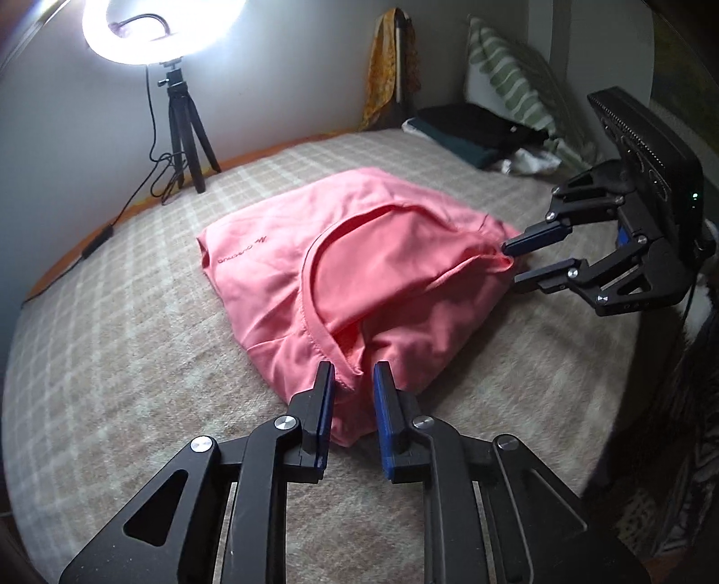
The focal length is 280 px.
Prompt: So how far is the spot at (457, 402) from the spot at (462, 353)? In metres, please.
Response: Straight line: 0.034 metres.

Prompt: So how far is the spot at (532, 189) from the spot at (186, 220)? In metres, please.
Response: Straight line: 0.485 metres.

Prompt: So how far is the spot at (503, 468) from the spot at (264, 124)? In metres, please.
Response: Straight line: 0.562 metres.

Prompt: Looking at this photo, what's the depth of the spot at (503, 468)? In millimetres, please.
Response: About 54 millimetres from the camera.

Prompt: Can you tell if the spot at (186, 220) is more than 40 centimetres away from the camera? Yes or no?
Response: no

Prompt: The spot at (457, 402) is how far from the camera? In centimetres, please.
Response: 14.2 centimetres, roughly.

